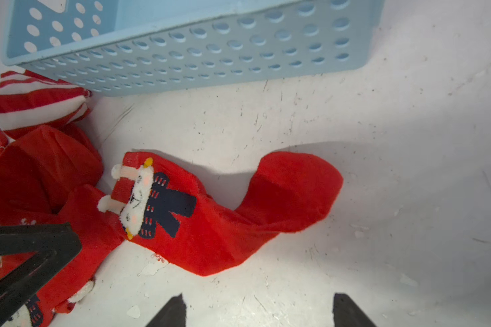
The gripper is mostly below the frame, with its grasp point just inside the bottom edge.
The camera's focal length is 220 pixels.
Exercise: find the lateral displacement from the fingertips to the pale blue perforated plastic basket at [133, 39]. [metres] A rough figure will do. Approximately 0.08 m to the left.
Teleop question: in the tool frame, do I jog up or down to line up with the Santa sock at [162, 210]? It's down.
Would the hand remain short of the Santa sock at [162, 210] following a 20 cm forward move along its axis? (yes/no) No
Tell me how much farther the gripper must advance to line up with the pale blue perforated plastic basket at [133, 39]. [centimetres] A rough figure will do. That'd be 10 cm.
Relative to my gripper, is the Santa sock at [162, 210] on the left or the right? Should be left.
